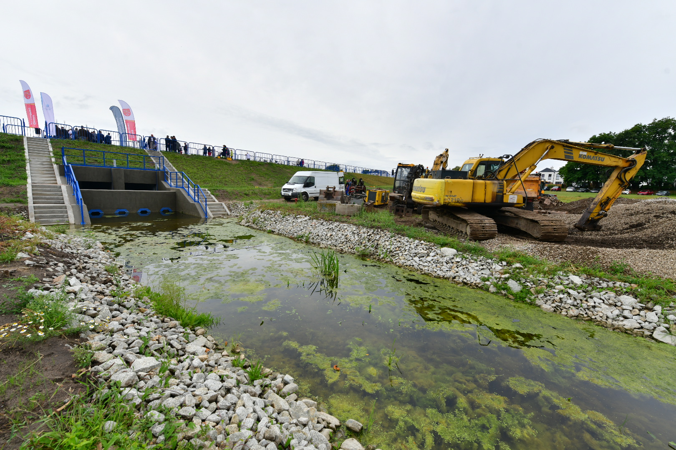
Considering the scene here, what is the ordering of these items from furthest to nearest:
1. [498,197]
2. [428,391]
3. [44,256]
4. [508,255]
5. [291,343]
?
[498,197] → [508,255] → [44,256] → [291,343] → [428,391]

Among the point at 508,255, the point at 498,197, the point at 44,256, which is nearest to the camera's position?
the point at 44,256

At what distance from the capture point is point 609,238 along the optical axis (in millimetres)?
9117

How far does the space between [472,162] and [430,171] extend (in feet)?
8.44

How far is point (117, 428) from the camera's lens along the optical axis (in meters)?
2.12

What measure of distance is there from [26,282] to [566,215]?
18676 mm

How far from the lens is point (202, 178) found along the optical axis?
23.0m

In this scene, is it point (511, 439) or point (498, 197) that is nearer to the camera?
point (511, 439)

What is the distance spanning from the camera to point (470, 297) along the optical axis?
20.3 ft

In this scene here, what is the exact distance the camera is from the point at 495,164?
11.4m

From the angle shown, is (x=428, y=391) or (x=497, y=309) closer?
(x=428, y=391)

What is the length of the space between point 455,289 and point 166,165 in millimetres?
24253

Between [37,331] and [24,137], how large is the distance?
25395mm

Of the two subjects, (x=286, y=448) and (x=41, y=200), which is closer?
(x=286, y=448)

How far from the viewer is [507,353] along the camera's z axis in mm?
4293

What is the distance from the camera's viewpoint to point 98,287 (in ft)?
15.5

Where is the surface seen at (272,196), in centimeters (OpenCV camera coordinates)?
(-499, -222, 2198)

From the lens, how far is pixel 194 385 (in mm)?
2910

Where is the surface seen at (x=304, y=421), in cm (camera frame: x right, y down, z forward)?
(-32, 186, 272)

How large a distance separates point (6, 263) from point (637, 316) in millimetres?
10631

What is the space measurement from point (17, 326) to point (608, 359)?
24.6ft

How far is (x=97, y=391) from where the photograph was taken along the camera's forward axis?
2.43 meters

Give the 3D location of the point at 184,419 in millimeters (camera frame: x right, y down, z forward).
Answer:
(-1304, 1659, 2445)
